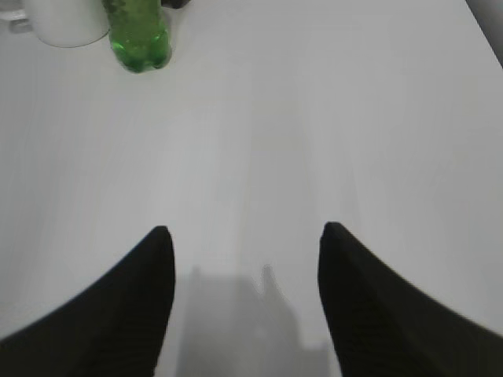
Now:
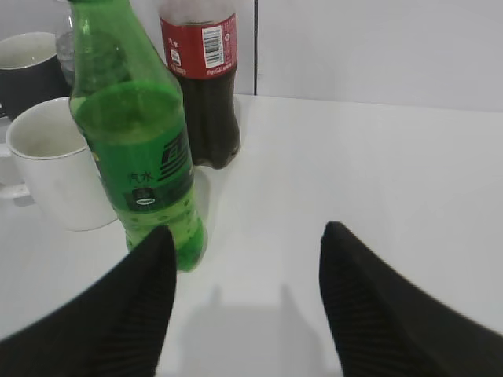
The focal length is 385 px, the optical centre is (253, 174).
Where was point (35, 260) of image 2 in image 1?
[37, 65]
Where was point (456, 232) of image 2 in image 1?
[353, 42]
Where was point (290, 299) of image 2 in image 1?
[234, 82]
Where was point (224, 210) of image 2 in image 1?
[183, 34]
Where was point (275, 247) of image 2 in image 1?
[223, 54]
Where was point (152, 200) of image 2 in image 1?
out of view
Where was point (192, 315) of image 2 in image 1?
[164, 92]
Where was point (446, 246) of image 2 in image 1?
[345, 50]
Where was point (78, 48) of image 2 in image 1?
out of view
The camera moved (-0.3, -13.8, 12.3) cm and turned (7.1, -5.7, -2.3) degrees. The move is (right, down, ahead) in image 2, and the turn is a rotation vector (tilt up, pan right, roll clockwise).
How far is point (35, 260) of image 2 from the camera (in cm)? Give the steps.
Same point in image 1: (37, 65)
Lens distortion: small
Without the rotation = (37, 65) rotated by (-7.1, 5.7, 2.3) degrees = (93, 112)
Disparity in y = 112 - 260 = -148 px
Pixels from centre = 112 - 174 = -62 px
Depth = (focal length * move down - pixels from centre * move ahead) / disparity = (385 * (-13.8) - (-62) * 12.3) / (-148) = (-5313 - (-762.6)) / (-148) = -4550.4 / (-148) = 30.7 cm
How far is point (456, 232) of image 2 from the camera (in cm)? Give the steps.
Same point in image 1: (353, 42)
Lens distortion: small
Without the rotation = (353, 42) rotated by (-7.1, 5.7, 2.3) degrees = (395, 95)
Disparity in y = 95 - 232 = -137 px
Pixels from centre = 95 - 174 = -79 px
Depth = (focal length * move down - pixels from centre * move ahead) / disparity = (385 * (-13.8) - (-79) * 12.3) / (-137) = (-5313 - (-971.7)) / (-137) = -4341.3 / (-137) = 31.7 cm
